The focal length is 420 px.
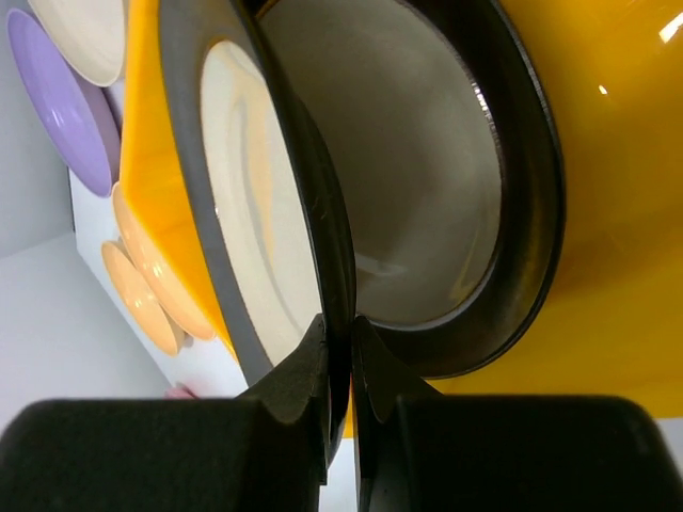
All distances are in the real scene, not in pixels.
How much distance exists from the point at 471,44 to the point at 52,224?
39.51 inches

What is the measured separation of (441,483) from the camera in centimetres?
3.6

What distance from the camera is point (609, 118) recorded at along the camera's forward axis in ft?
0.456

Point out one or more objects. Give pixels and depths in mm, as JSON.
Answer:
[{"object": "bin", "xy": [619, 161], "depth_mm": 143}]

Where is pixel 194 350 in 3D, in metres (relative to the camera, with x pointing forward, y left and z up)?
(0.661, 0.244, -0.141)

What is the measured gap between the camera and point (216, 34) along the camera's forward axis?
0.553 feet

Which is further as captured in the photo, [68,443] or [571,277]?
[571,277]

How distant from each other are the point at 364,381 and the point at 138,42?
210 mm

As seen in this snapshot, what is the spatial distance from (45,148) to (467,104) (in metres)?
0.753

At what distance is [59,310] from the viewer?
3.040ft

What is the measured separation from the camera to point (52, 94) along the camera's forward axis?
1.667 feet

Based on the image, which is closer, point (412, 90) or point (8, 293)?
point (412, 90)

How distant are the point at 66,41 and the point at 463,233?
1.375 ft

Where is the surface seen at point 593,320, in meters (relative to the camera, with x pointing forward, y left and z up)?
(0.161, -0.095, -0.023)

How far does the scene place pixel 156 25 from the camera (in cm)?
19.7

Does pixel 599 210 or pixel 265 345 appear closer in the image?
pixel 599 210

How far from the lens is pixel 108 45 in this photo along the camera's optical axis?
0.361m

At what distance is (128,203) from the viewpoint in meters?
0.333
